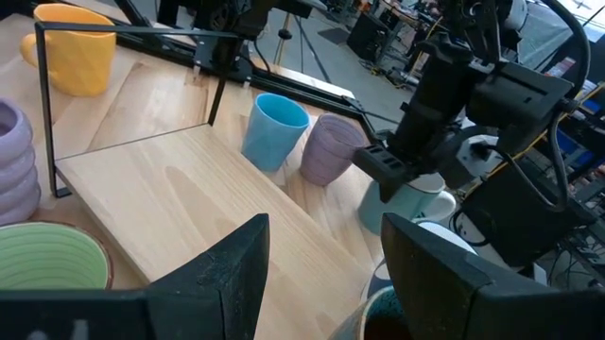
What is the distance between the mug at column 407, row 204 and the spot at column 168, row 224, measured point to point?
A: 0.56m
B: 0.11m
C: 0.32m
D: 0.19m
C
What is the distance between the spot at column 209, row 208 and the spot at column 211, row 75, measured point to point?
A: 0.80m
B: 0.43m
B
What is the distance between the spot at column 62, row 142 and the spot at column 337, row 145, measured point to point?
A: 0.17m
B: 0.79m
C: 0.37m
C
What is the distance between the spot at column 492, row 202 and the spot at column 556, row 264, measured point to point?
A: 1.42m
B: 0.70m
B
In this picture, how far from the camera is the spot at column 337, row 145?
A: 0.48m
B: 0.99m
A
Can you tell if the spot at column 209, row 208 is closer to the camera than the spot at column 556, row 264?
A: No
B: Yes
B
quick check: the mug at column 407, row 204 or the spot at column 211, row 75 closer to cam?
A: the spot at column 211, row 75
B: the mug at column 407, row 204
B
